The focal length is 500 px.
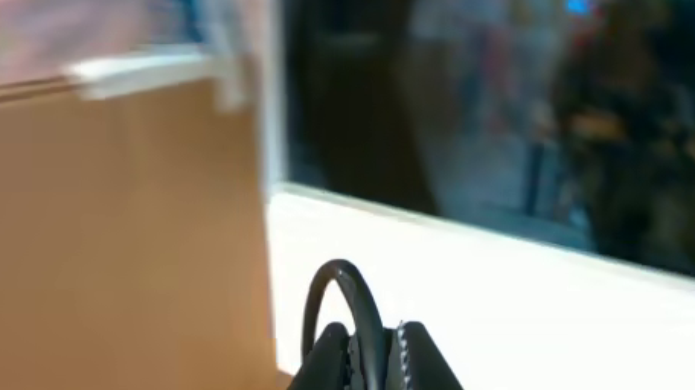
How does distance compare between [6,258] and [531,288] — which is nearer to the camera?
[6,258]

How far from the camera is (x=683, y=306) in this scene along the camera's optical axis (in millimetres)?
557

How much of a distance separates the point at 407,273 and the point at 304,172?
277 millimetres

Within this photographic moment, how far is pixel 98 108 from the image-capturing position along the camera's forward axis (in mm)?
570

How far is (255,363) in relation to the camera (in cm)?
92.9

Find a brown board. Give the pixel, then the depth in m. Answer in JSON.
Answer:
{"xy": [67, 235], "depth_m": 0.588}

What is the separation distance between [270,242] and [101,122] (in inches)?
15.04

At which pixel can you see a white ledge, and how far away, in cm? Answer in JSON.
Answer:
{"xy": [618, 355], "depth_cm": 61.0}

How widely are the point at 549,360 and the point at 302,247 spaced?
426 mm

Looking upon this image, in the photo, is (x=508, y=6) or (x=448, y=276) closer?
(x=448, y=276)

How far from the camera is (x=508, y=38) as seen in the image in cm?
128.5

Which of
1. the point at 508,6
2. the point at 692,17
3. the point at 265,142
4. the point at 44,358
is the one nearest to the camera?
the point at 44,358

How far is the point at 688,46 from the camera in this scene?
3.623 feet

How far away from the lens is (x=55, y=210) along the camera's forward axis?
1.863 feet

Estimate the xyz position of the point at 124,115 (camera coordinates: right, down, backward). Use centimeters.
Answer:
(-26.3, -9.5, -59.8)

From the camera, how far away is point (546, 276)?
637mm

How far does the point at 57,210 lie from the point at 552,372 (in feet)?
2.135

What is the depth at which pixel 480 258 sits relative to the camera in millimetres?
681

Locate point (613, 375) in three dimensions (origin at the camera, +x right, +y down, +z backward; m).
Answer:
(0.341, 0.231, -0.620)
